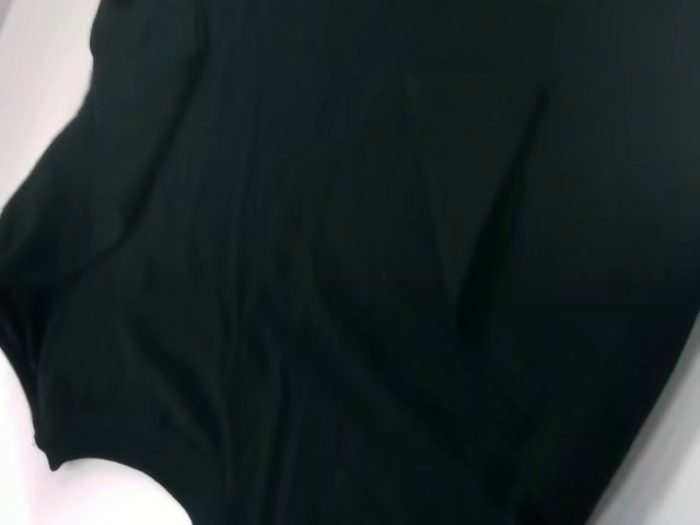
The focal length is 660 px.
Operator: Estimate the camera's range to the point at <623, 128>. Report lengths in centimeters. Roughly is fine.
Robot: That's 22 centimeters.
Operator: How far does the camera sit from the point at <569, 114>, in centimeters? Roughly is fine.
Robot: That's 23 centimeters.
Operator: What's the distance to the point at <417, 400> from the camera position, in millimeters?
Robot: 242 millimeters, roughly.
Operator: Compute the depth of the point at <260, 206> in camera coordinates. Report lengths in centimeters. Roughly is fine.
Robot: Maybe 33 centimeters.
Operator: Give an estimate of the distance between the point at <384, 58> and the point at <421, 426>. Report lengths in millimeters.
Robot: ~165 millimeters
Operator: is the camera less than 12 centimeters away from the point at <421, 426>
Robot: no
